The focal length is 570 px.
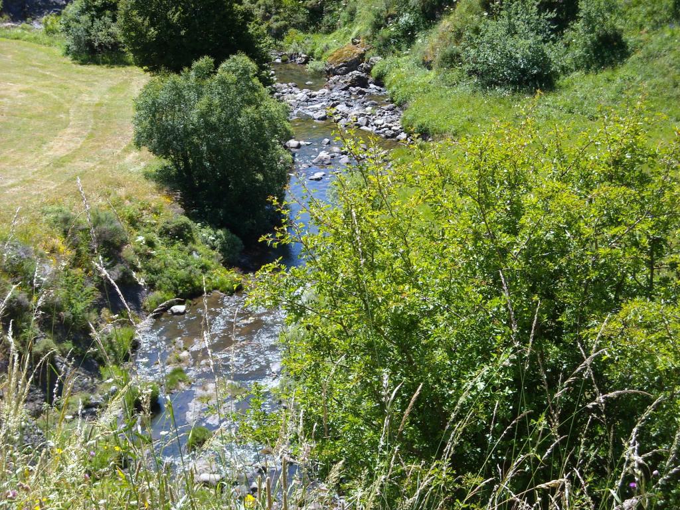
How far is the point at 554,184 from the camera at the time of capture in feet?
17.5

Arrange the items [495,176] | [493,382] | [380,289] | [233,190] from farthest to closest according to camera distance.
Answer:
[233,190]
[495,176]
[380,289]
[493,382]

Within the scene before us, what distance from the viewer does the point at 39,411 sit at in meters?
10.3

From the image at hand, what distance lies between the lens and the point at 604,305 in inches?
193

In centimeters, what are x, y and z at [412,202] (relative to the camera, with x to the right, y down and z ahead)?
(74, -54, 582)

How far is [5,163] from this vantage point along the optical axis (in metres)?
18.8

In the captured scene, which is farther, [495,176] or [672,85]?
[672,85]

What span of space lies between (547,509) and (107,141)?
21.7 metres

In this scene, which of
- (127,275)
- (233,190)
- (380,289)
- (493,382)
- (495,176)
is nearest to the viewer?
(493,382)

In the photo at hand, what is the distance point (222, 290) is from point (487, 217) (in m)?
11.7

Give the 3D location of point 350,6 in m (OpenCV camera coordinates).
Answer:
(0.84, -18.96, 43.88)

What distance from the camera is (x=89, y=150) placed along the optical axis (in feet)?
69.4

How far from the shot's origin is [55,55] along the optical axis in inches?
1417

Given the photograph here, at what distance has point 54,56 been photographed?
117 feet

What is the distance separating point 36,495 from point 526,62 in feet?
80.3

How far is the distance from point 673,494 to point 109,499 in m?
3.46

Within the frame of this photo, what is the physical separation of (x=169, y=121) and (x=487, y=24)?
16.3 meters

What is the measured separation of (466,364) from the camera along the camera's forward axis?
475 centimetres

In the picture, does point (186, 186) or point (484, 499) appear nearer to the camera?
point (484, 499)

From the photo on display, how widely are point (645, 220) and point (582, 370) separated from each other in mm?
1530

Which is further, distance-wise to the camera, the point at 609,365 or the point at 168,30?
the point at 168,30

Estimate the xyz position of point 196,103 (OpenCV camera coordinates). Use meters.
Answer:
(-4.63, -4.87, 18.48)

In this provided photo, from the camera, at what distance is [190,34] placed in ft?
84.3
